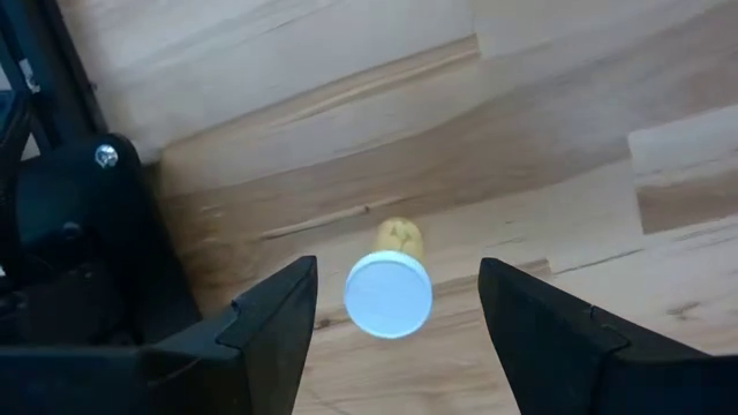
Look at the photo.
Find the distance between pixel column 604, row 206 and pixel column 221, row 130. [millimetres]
Approx. 184 millimetres
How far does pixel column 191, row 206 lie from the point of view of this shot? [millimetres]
Approx. 197 millimetres
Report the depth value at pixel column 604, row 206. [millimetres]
Approx. 165 millimetres
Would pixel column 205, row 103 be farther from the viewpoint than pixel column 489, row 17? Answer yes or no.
Yes
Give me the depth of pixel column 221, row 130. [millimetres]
Approx. 185 millimetres
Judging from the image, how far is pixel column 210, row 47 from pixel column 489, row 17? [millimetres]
Approx. 129 millimetres
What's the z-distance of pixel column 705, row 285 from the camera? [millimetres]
Approx. 165 millimetres
